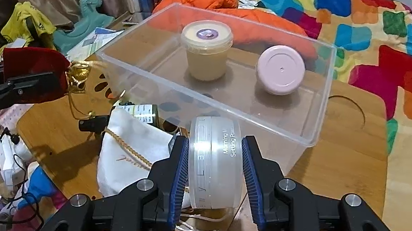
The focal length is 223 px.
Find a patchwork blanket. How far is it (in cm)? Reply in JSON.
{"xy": [360, 23], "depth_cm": 60.0}
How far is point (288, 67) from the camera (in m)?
0.26
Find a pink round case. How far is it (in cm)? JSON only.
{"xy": [281, 70], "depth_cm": 26.0}
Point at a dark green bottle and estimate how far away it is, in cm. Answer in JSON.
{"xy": [142, 109], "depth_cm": 22.4}
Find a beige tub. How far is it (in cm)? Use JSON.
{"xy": [206, 54], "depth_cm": 27.2}
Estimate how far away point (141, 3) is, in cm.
112.9
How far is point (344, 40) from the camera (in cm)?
60.6
